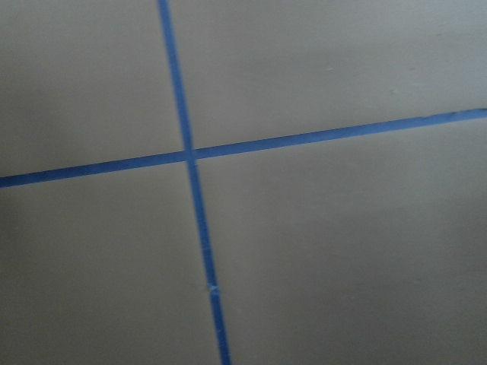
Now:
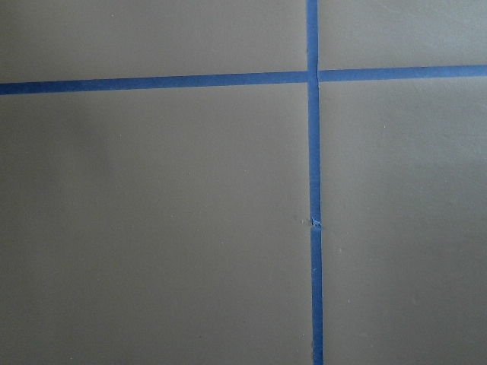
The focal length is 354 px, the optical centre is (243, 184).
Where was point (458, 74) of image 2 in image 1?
[322, 138]
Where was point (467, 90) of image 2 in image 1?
[333, 151]
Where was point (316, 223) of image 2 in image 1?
[213, 288]
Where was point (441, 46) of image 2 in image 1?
[303, 115]
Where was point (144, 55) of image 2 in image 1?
[32, 155]
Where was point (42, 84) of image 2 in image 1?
out of view
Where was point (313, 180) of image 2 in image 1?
[204, 249]
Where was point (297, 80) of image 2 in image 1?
[176, 160]
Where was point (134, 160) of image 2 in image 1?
[34, 252]
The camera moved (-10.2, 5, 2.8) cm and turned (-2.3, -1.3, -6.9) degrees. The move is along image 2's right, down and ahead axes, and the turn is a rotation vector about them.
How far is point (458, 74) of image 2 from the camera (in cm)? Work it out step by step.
In image 1: (322, 138)
Lens distortion: small
Corrected for the turn = (322, 138) rotated by (2.3, 1.3, 6.9) degrees = (337, 134)
Parallax in x = 337 − 458 = -121 px
Pixels from centre = 337 − 243 = 94 px
Depth = (focal length × move right − pixels from centre × move ahead) / parallax = (354 × (-10.2) − 94 × 2.8) / (-121) = (-3610.8 − 263.2) / (-121) = -3874 / (-121) = 32.0 cm
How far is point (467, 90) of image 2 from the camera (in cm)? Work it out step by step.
In image 1: (333, 151)
Lens distortion: small
Corrected for the turn = (333, 151) rotated by (2.3, 1.3, 6.9) degrees = (346, 148)
Parallax in x = 346 − 467 = -121 px
Pixels from centre = 346 − 243 = 103 px
Depth = (focal length × move right − pixels from centre × move ahead) / parallax = (354 × (-10.2) − 103 × 2.8) / (-121) = (-3610.8 − 288.4) / (-121) = -3899.2 / (-121) = 32.2 cm
